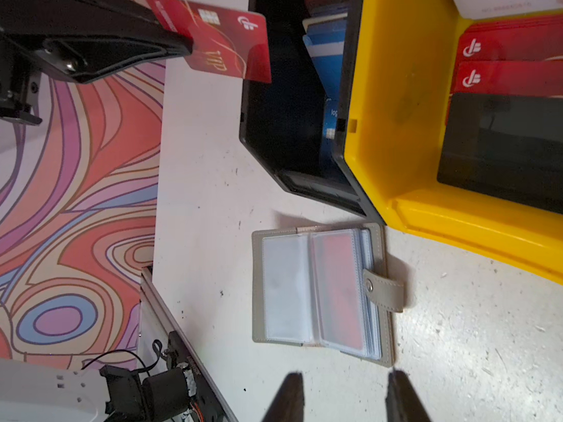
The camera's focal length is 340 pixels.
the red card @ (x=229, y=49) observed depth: 21.0 cm
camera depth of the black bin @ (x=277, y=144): 29.2 cm
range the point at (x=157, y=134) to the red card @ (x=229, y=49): 59.1 cm
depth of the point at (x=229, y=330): 49.0 cm
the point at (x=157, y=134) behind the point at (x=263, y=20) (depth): 57.7 cm
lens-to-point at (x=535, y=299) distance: 17.3 cm
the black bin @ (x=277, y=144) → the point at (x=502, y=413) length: 23.9 cm
